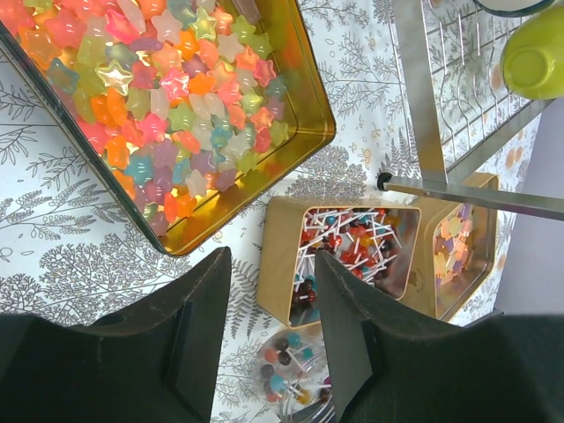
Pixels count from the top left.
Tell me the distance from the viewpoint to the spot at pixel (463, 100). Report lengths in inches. 19.8
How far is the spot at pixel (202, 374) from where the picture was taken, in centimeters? 9.4
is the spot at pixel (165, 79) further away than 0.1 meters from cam yes
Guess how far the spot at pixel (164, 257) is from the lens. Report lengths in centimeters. 27.5
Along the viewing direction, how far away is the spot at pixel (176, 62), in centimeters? 23.4
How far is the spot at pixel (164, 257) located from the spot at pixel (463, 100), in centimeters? 47.5
